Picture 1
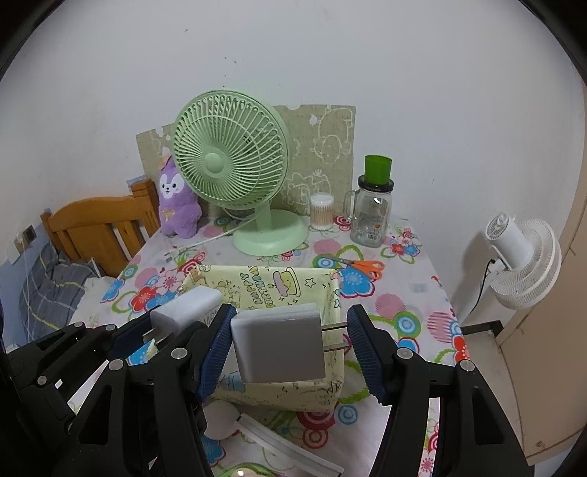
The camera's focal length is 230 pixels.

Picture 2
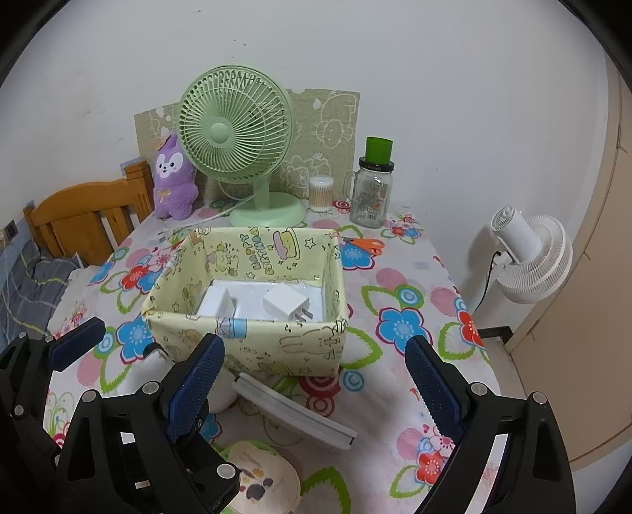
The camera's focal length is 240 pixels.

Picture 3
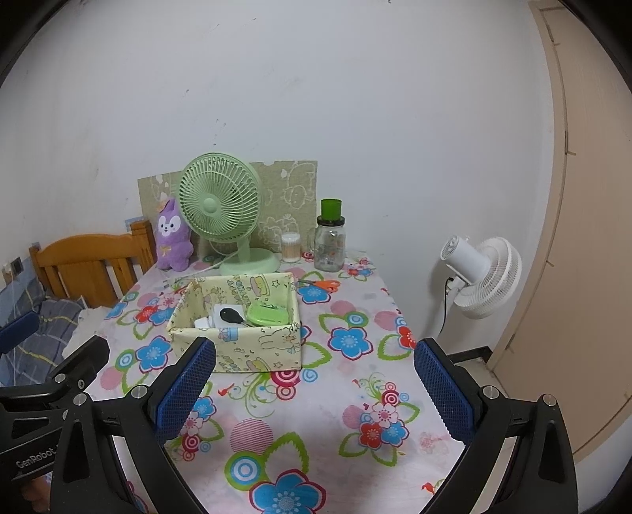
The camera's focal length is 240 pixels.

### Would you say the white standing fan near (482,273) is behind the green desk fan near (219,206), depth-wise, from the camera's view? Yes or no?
yes

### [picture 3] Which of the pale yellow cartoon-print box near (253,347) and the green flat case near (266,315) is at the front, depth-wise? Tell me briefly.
The pale yellow cartoon-print box is the nearer one.

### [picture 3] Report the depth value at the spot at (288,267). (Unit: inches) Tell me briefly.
Close to 26.8 in.

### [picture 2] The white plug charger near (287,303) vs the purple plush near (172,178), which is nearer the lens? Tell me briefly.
It's the white plug charger.

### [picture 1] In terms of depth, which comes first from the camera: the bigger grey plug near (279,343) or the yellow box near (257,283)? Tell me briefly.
Going with the bigger grey plug.

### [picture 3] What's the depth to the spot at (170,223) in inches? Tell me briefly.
Roughly 24.5 in.

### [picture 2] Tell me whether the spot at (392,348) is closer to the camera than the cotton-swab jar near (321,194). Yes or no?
yes

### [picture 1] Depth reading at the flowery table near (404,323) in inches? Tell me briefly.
About 12.2 in.

